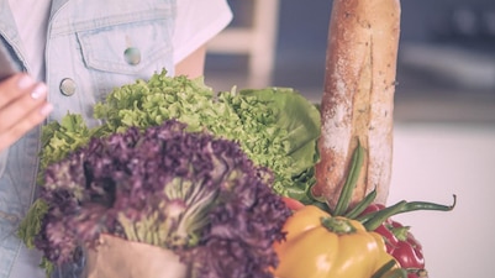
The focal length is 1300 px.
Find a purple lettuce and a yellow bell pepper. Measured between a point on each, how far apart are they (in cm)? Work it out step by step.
Purple lettuce: pixel (168, 206), depth ≈ 119.3 cm
Yellow bell pepper: pixel (328, 252), depth ≈ 125.7 cm
Gap in the image plane ≈ 16.3 cm
Depth gap = 125.7 - 119.3 = 6.4 cm
Total distance = √(gap in the image plane² + depth gap²) = √(16.3² + 6.4²) = 17.5 cm
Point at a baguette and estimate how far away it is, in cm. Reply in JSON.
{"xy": [361, 80], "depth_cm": 146.3}
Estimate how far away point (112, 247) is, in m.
1.22
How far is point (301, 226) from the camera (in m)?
1.29
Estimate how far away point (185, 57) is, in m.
1.64
